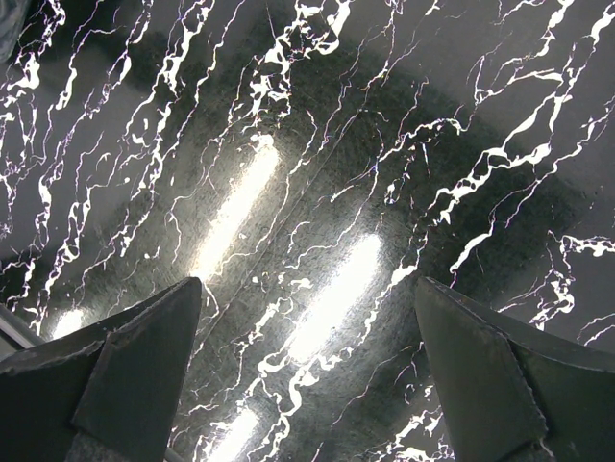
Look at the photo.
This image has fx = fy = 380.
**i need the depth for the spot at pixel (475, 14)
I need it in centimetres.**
32.5 centimetres.

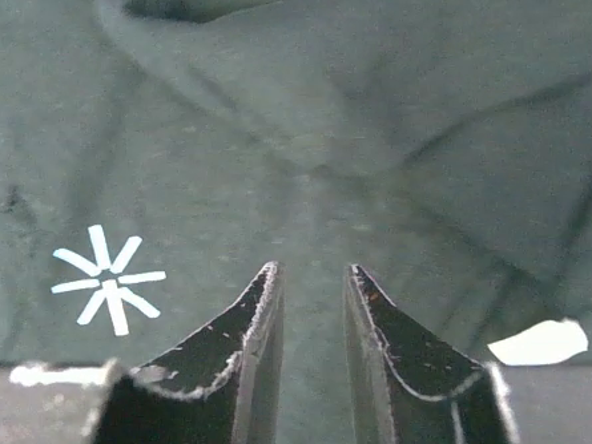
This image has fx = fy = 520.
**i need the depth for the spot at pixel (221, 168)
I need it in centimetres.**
22.5 centimetres.

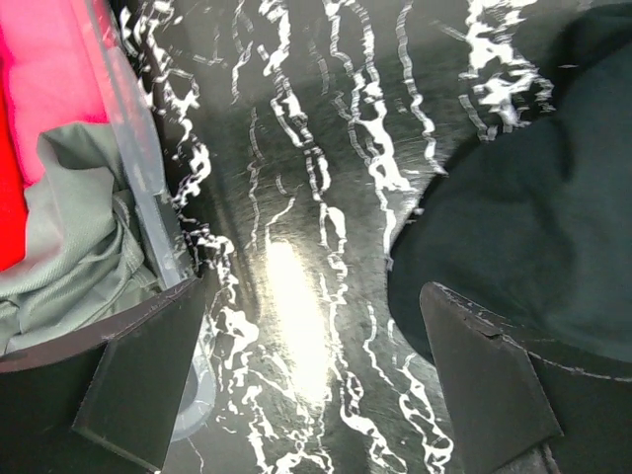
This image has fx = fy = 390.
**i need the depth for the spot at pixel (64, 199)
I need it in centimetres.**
23.8 centimetres.

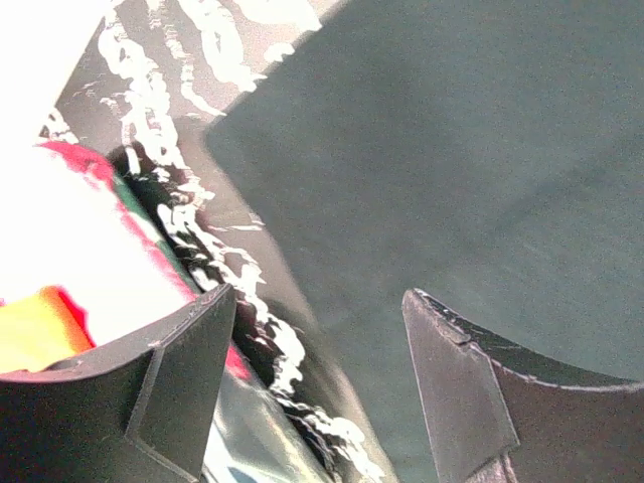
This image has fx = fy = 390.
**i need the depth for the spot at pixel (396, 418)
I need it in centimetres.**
24.9 centimetres.

